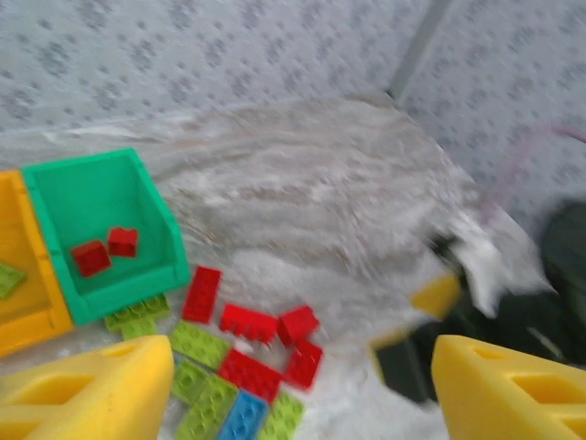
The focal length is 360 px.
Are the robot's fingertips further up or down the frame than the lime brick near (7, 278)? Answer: The robot's fingertips are further down in the frame.
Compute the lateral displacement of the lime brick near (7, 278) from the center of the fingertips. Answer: Something like 31.1 cm left.
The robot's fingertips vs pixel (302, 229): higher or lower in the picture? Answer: In the picture, the robot's fingertips appear lower than pixel (302, 229).
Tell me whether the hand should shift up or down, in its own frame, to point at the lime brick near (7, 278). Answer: Move down.
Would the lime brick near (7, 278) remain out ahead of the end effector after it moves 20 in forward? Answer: No
